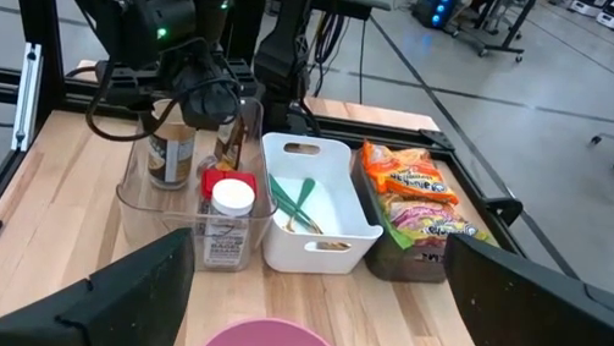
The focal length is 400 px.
Seen from the camera, the surface at (288, 241) lies at a depth of 0.455 meters.
A straight line from the surface at (72, 228) to the surface at (490, 160) would be 2.822 meters long.
The picture puts the surface at (72, 228) at a depth of 0.460 meters.
When the surface at (435, 137) and the surface at (51, 91) are compared by camera distance, the farther is the surface at (435, 137).
Between the surface at (435, 137) and the surface at (51, 91), the distance is 0.716 meters.
